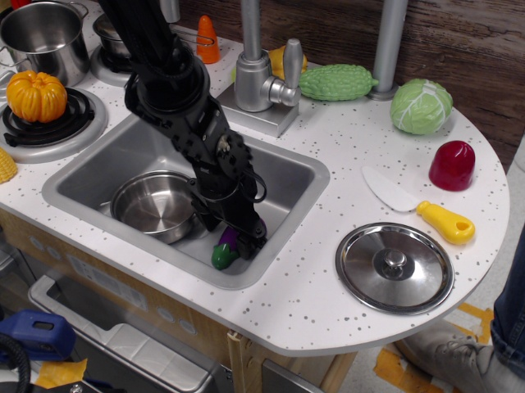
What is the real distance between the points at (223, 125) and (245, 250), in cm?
15.9
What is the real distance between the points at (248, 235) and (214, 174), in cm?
8.9
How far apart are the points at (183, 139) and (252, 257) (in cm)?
18.9
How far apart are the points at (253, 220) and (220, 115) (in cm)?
14.0
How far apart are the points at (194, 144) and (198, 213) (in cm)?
16.7
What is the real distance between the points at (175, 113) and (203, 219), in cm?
22.7
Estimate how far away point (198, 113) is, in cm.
35.3
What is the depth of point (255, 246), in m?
0.500
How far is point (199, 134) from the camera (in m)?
0.362
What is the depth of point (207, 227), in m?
0.551
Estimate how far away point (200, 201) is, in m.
0.518
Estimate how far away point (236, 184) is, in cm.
45.3
